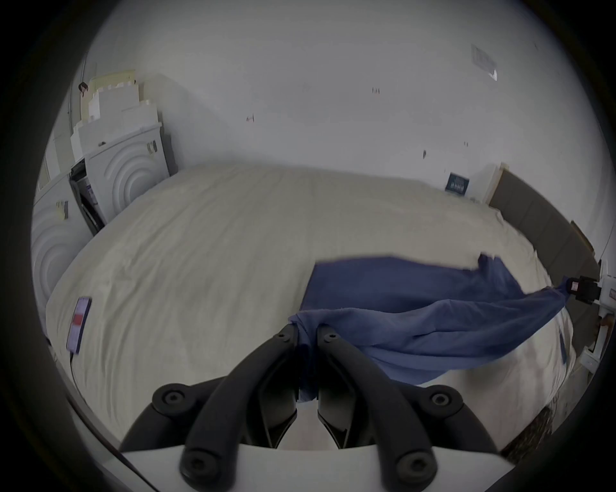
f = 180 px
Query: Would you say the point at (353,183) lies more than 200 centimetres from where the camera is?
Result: No
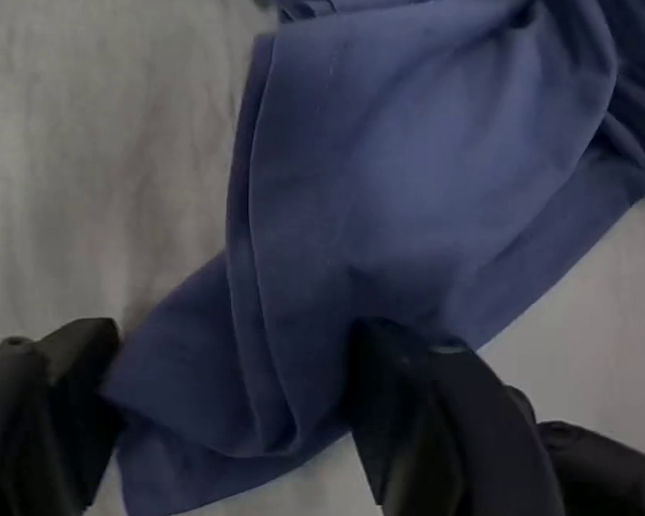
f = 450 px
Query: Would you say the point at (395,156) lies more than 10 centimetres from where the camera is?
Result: Yes
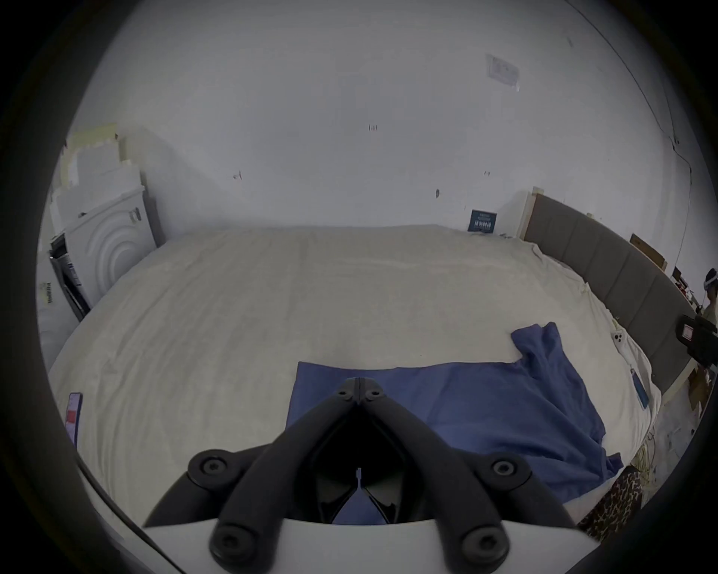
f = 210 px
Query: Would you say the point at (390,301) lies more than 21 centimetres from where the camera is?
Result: Yes
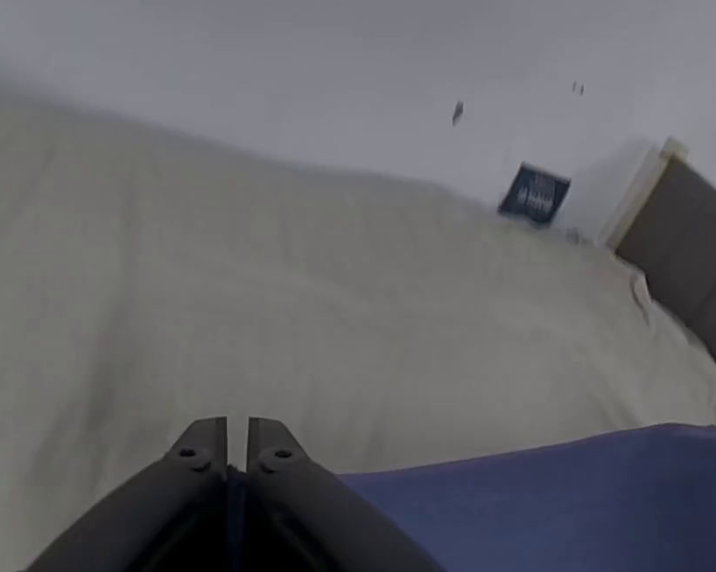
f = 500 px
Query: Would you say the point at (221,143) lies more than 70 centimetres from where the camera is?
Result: Yes
